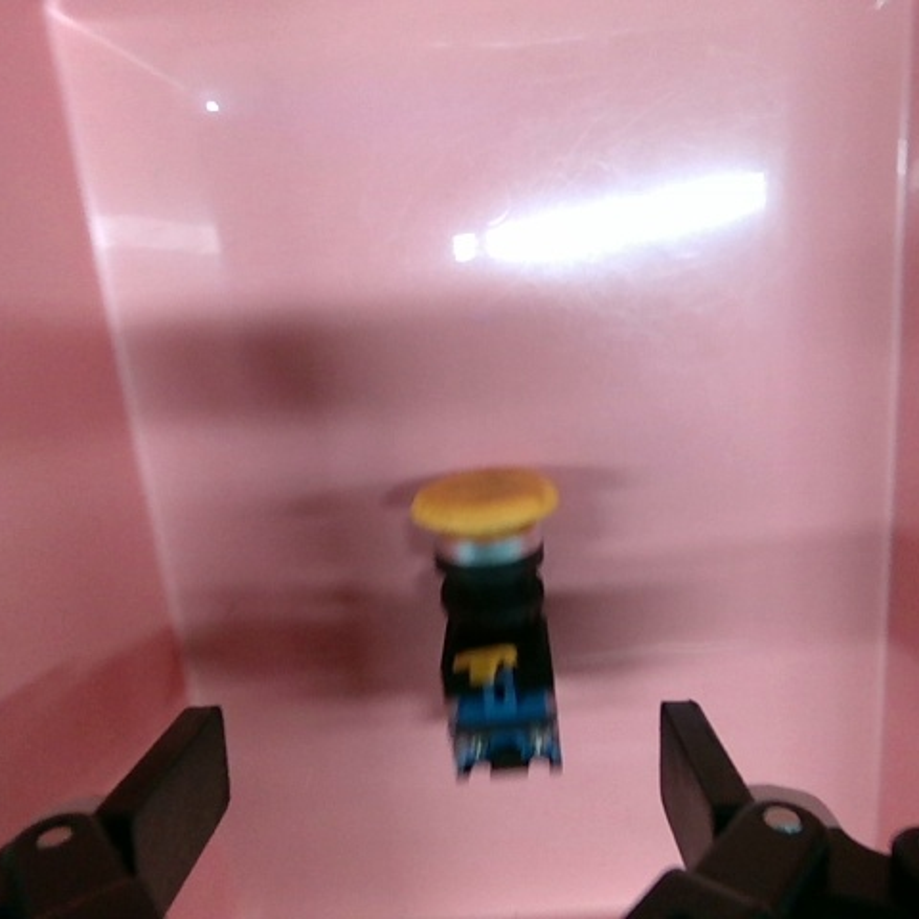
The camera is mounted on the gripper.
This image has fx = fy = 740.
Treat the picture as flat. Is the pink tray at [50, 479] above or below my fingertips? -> above
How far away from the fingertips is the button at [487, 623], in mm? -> 29
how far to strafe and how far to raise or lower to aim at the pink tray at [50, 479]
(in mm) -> left by 95; up by 54
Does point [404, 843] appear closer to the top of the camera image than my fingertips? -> no
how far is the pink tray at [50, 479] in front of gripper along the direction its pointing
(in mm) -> 20
